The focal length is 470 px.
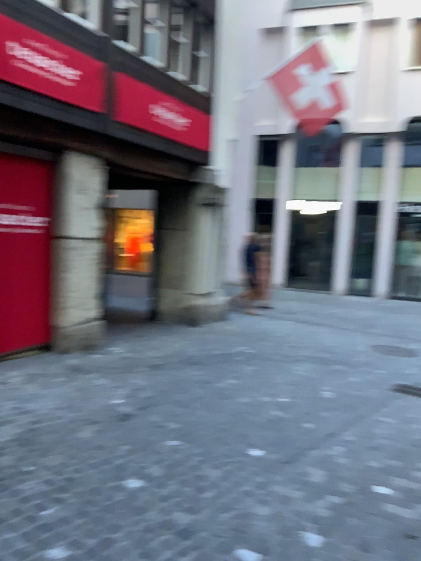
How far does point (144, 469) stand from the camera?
111 inches

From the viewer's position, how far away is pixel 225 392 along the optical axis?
4520mm

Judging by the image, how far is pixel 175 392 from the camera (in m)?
4.36

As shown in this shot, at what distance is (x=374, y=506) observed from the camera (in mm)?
2627

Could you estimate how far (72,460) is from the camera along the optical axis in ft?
9.32

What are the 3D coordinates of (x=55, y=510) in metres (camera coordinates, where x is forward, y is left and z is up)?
(2.31, 0.76, -1.16)

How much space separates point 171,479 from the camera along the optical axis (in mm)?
2715

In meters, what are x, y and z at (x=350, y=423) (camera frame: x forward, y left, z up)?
(4.00, -1.20, -1.26)

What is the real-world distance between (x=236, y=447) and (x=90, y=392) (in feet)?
4.92

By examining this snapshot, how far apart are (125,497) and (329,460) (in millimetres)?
1450

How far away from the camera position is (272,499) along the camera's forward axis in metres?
2.61

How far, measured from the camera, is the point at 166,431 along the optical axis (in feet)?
11.2

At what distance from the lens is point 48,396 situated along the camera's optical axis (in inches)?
154

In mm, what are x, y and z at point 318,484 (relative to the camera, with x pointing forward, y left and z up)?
(2840, -653, -1268)
